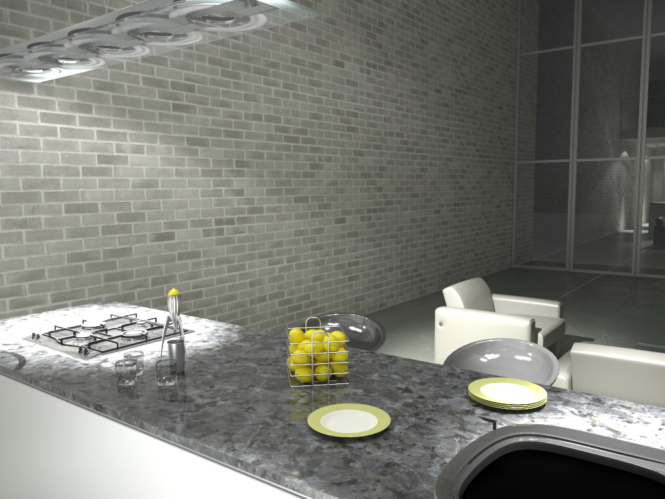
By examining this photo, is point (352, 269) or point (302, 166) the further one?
point (352, 269)

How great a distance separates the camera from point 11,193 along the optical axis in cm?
373

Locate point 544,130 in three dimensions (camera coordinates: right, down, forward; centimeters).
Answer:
(389, -218, 1056)

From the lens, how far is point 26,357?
7.03ft

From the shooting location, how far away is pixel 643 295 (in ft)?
26.9

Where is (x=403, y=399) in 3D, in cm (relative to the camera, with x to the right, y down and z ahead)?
(21, 44, 168)

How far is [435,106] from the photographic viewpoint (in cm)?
831

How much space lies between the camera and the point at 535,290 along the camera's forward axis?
28.5ft

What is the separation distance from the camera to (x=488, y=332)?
472 cm

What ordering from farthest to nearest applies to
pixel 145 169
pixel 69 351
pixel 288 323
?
pixel 288 323 → pixel 145 169 → pixel 69 351

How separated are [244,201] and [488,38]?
6304 millimetres

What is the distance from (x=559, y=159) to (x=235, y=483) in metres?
10.3

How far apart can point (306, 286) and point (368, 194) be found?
1.54 metres

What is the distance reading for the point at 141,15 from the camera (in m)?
1.48

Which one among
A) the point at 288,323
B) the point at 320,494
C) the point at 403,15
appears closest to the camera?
the point at 320,494

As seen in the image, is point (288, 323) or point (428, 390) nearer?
point (428, 390)

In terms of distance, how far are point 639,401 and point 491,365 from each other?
1.18 metres

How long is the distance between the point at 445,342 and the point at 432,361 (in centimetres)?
37

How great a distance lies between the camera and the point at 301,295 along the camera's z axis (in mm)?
6128

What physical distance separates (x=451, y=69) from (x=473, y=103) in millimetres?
945

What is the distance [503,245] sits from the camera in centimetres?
1079

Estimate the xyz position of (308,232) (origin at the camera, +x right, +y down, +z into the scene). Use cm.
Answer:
(-25, -18, 617)

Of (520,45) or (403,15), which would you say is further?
(520,45)
